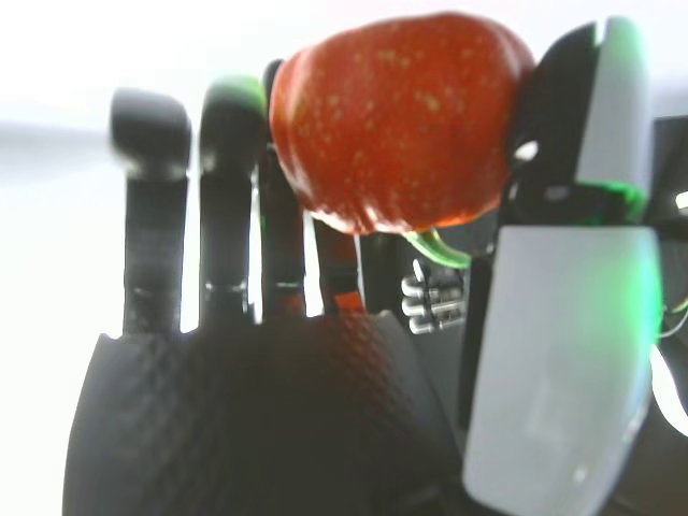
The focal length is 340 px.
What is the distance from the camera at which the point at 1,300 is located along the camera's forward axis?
0.907 ft
